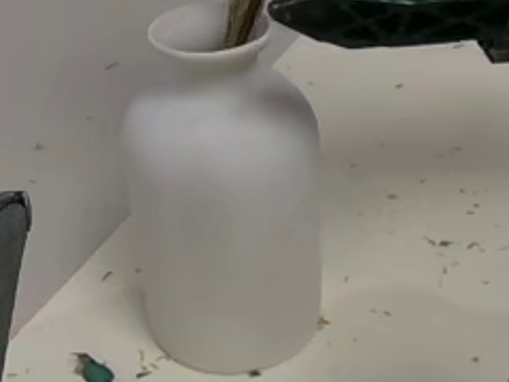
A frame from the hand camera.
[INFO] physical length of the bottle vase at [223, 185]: 151 millimetres
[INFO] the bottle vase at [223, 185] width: 73 millimetres
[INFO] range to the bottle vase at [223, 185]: 296 millimetres
